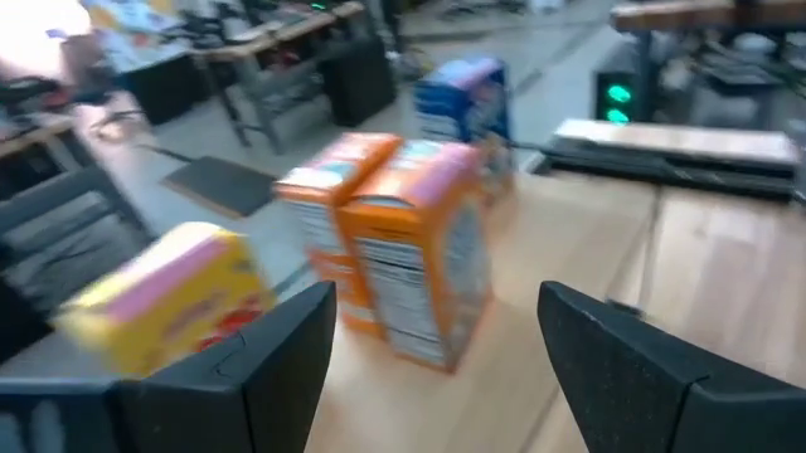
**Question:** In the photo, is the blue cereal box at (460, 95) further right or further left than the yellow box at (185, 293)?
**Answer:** Right.

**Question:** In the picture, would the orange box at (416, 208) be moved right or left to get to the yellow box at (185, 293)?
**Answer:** Left.

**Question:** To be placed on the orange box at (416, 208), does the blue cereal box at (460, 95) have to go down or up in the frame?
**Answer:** Down.

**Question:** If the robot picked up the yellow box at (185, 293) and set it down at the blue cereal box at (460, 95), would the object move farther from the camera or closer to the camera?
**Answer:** Farther.

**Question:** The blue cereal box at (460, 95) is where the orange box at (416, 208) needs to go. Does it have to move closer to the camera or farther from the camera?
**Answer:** Farther.

